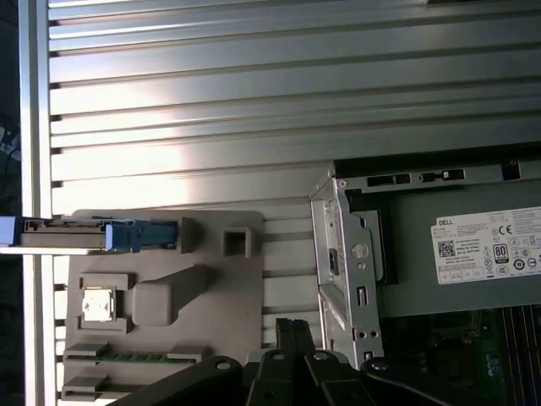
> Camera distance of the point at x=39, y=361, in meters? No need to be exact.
Roughly 0.37 m.
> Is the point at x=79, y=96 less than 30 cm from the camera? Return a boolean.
False
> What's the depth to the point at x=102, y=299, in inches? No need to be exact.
Approximately 14 in.
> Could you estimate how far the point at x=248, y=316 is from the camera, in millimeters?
It's 365 mm away.
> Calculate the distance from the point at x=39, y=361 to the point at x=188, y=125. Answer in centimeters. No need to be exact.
That's roughly 32 cm.
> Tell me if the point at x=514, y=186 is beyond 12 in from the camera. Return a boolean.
False
